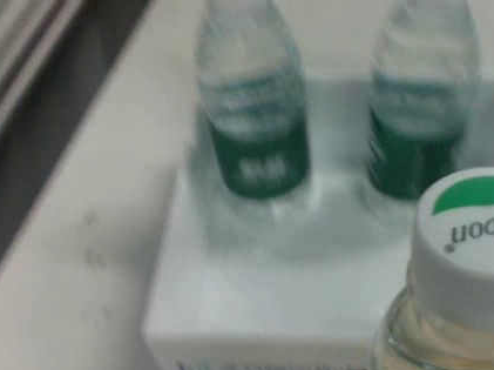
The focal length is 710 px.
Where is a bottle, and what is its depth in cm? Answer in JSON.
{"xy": [426, 59], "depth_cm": 36.5}
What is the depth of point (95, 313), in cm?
45.9
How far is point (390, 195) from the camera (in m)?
0.449
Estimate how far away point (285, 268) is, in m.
0.468
